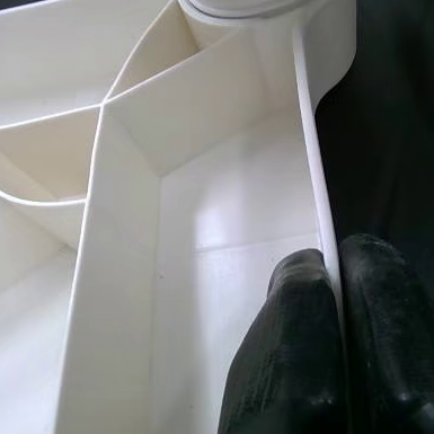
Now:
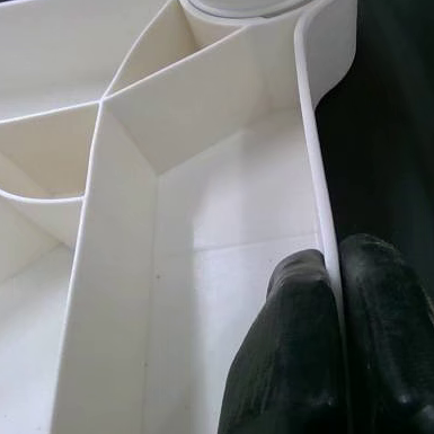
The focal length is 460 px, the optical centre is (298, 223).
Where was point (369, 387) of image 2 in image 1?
on the gripper
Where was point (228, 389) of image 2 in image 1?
on the gripper
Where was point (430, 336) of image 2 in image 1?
on the gripper
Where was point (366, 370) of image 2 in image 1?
on the gripper
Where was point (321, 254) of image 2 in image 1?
on the gripper
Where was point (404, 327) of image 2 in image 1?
on the gripper
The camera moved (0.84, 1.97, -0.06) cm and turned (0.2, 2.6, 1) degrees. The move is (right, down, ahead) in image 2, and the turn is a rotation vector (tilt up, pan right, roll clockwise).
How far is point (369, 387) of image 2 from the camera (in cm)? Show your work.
Same point in image 1: it moves with the camera, so can't triangulate
Depth by eye ≈ 6.3 cm
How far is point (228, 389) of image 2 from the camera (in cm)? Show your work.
Same point in image 1: it moves with the camera, so can't triangulate
Depth by eye ≈ 6.7 cm
